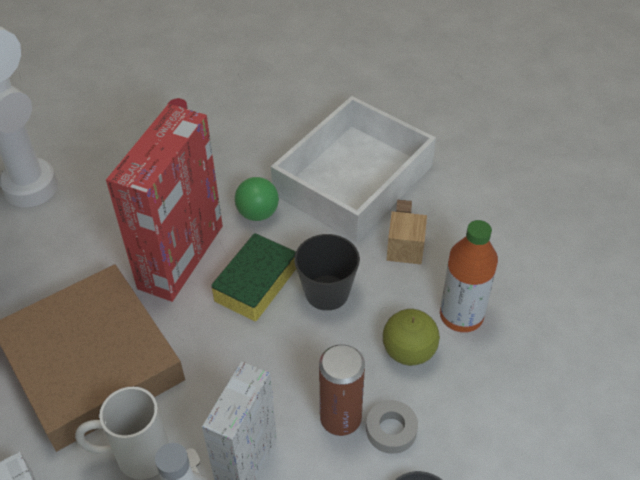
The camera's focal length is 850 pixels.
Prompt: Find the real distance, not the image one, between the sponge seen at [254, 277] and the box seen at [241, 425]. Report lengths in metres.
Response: 0.311

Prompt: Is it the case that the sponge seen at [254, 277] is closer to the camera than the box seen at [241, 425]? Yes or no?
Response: No.

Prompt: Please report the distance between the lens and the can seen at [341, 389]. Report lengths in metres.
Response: 0.967

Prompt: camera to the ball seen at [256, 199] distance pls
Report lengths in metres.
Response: 1.242

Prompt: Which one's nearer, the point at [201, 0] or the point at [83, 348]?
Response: point at [83, 348]

